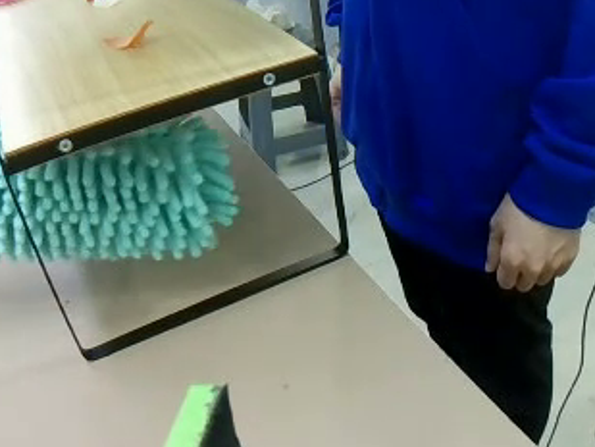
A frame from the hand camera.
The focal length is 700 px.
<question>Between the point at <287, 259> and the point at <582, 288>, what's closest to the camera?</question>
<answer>the point at <287, 259></answer>
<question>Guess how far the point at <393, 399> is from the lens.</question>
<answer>0.40 metres</answer>
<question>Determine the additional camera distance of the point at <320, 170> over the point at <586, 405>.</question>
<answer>1.07 metres</answer>
